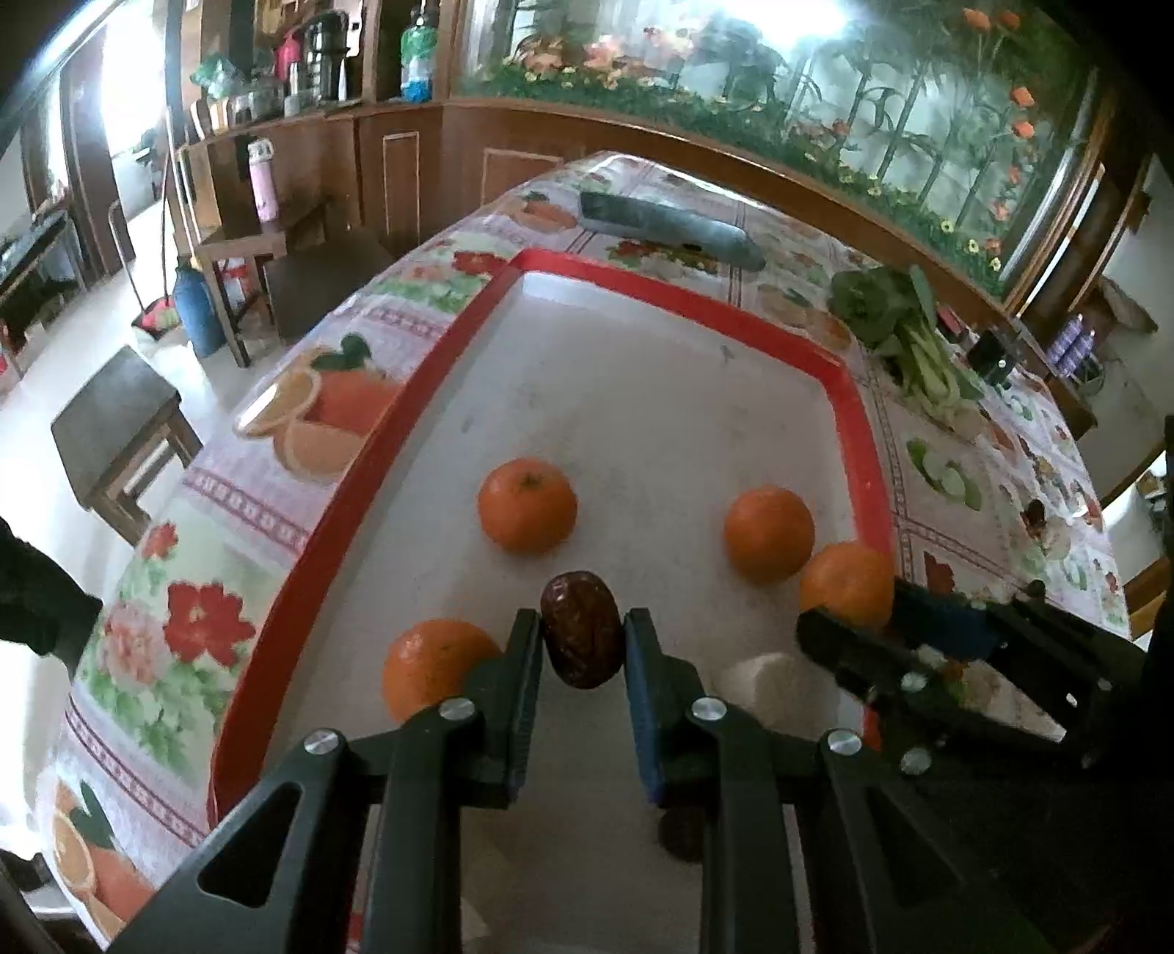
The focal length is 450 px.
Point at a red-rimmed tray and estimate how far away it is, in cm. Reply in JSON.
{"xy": [855, 412], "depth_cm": 20.4}
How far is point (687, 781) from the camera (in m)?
0.07
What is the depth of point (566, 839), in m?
0.11
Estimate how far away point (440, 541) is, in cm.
15.3
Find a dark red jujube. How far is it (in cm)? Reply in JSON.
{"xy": [582, 637], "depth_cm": 11.1}
